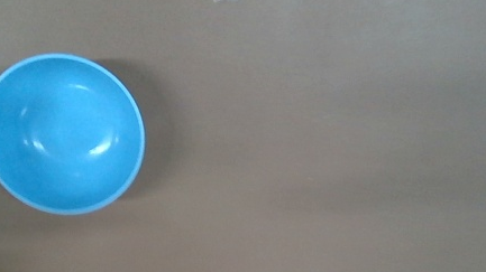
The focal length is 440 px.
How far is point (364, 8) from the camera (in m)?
0.392
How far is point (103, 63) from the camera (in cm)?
39.8
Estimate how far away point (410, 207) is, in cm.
45.7
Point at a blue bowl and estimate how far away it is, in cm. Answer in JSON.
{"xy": [61, 122], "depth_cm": 40.1}
